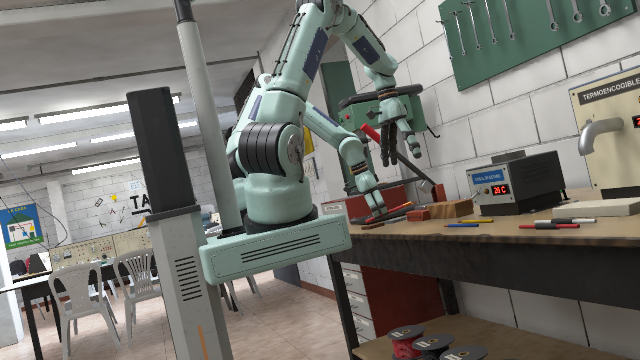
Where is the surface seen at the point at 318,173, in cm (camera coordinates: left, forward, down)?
(1.3, 454.4, -5.6)

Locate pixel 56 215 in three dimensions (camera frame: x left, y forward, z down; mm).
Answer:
(5348, 10788, 720)

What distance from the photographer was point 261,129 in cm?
113.5

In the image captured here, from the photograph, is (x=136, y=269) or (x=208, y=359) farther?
(x=136, y=269)

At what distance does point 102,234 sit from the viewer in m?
11.201

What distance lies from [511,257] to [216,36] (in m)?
3.917

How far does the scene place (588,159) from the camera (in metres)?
1.348

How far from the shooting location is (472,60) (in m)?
2.250

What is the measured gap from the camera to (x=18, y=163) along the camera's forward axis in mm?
8483

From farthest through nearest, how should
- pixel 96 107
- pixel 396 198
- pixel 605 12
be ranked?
pixel 96 107 → pixel 396 198 → pixel 605 12

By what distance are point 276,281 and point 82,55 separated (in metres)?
3.660

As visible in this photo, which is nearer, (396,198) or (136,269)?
(396,198)

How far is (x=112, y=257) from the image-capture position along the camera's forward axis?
5.186 meters

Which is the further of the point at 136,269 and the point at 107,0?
the point at 136,269

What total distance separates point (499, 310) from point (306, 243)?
64.97 inches

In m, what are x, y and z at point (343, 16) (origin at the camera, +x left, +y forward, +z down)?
(-0.060, 1.346, -0.414)

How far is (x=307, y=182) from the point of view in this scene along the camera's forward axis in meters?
1.180

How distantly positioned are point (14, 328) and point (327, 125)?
21.181 ft

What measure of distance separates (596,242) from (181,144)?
2.912ft

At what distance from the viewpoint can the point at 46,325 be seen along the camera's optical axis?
771.3cm

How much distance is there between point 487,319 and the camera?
258.3 cm

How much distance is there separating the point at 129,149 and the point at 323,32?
28.663 ft

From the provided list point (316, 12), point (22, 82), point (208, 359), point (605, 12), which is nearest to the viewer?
point (208, 359)
